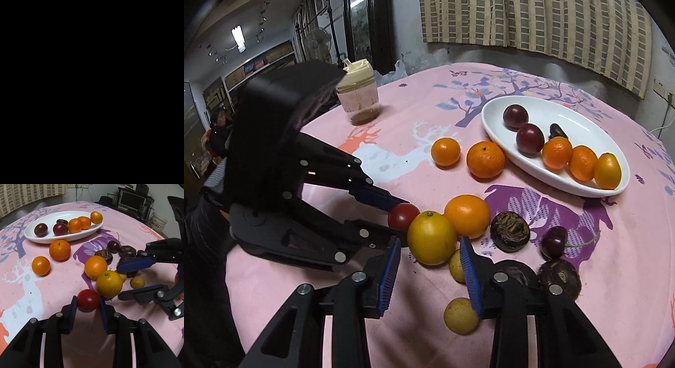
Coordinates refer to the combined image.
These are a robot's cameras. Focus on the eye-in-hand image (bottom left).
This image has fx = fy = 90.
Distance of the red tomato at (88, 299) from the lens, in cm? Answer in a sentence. Seen from the camera, the red tomato at (88, 299) lies at a depth of 10.3 cm.
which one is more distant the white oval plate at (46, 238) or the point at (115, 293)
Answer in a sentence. Between the white oval plate at (46, 238) and the point at (115, 293), the one lying at greater depth is the white oval plate at (46, 238).
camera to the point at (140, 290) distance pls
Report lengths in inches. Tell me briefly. The depth of the point at (140, 290) is 3.2 in.
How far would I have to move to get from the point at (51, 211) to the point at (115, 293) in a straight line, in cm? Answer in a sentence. The point at (115, 293) lies at a distance from the point at (51, 211) of about 55.7 cm.
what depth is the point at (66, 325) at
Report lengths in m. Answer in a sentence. Relative to the camera, the point at (66, 325) sits at a depth of 0.067 m.
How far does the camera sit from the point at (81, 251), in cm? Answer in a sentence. The estimated depth of the point at (81, 251) from the camera is 18.4 cm.
